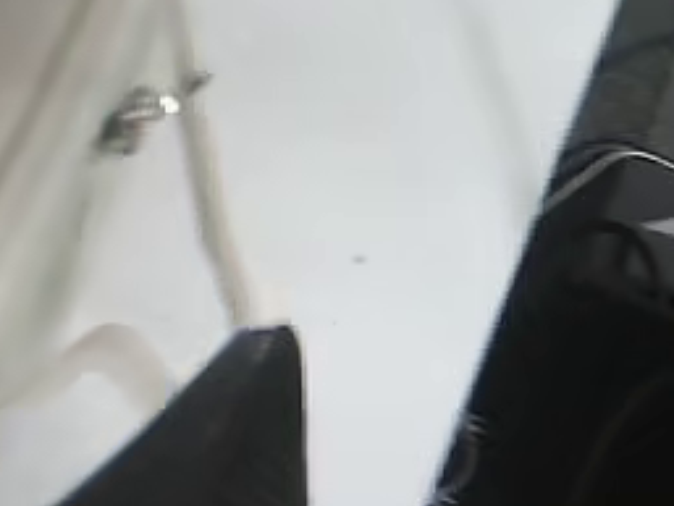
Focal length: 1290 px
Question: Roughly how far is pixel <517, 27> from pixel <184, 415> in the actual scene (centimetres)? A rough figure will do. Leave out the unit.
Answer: 25

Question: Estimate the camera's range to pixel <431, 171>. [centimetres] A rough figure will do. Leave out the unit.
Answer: 33

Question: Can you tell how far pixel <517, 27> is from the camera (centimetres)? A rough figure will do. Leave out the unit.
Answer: 33

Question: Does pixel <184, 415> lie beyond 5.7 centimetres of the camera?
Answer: yes

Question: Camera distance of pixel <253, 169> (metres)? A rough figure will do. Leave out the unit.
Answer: 0.32

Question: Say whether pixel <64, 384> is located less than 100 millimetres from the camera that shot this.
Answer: no

